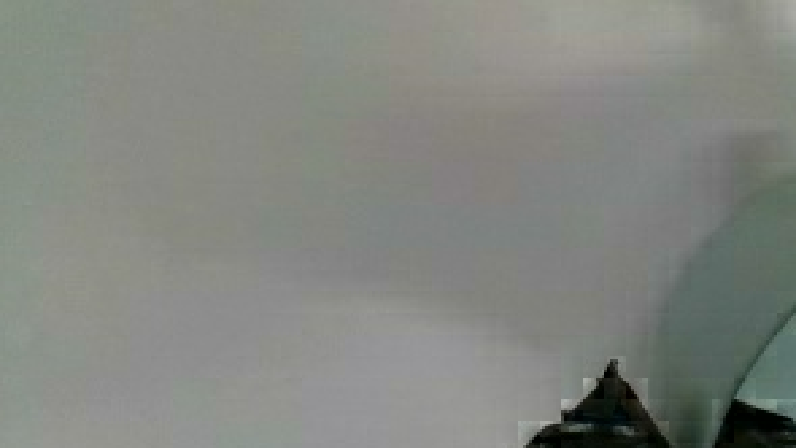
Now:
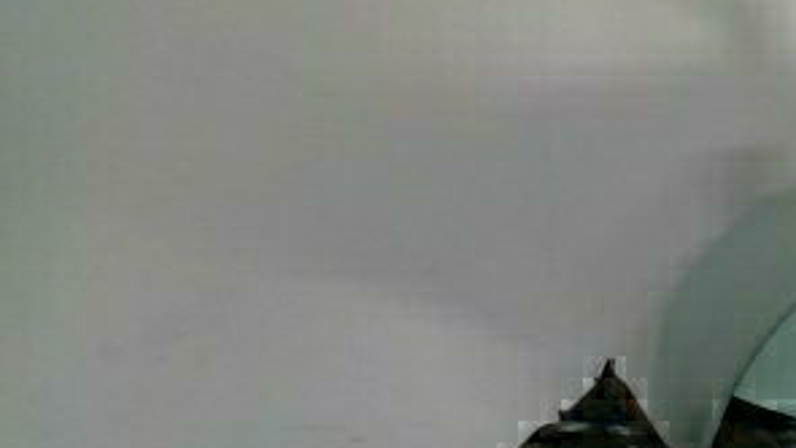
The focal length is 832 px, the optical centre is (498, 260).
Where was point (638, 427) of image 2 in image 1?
on the gripper
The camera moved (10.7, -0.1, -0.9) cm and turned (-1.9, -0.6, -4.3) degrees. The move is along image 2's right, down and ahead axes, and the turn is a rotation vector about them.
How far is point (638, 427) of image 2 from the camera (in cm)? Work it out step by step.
Same point in image 1: it moves with the camera, so can't triangulate
Depth ~ 13.8 cm
